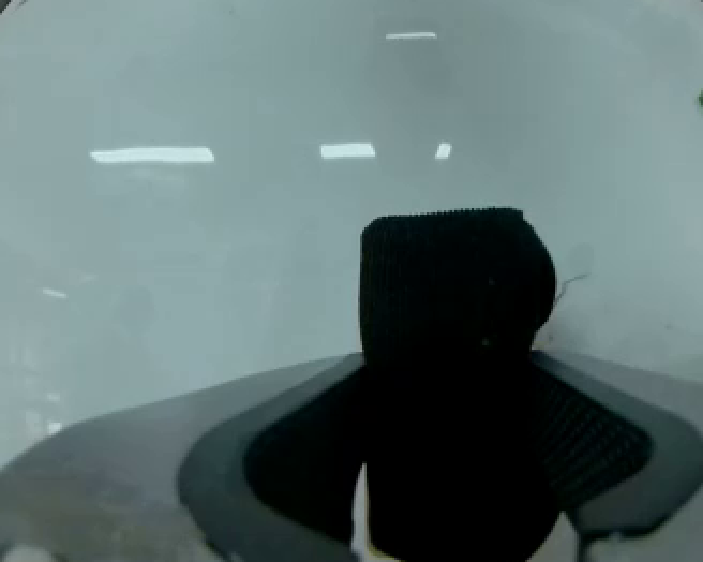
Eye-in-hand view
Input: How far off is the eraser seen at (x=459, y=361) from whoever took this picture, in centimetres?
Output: I'd estimate 8.9 centimetres.
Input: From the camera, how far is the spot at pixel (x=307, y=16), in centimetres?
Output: Its depth is about 16.2 centimetres.
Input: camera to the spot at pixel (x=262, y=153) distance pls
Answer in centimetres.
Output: The camera is 14.7 centimetres from the spot at pixel (x=262, y=153).
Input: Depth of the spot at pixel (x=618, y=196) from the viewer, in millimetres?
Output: Somewhere near 144 millimetres.
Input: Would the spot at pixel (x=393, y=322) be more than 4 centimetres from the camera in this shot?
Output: Yep.
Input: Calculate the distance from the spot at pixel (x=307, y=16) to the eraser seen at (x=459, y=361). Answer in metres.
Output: Close to 0.210 metres.
